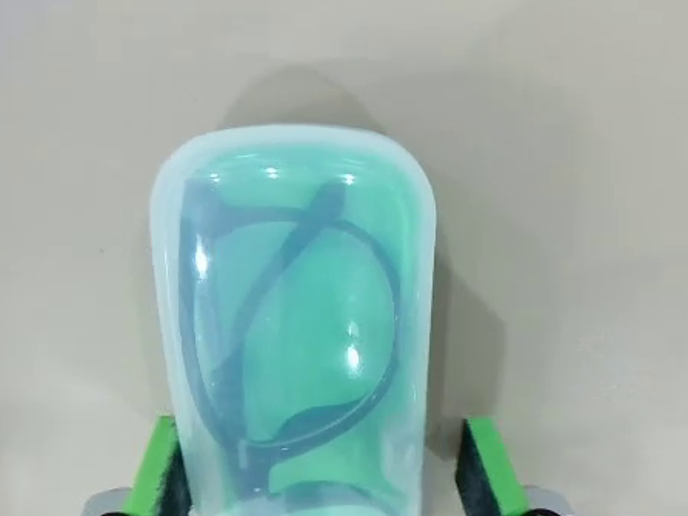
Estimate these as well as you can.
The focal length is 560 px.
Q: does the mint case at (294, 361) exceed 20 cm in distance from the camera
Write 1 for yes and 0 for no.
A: 0
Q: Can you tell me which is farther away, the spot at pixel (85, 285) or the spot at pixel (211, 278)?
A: spot at pixel (85, 285)
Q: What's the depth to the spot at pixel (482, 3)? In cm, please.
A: 12.1
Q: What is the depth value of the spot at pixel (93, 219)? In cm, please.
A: 14.2
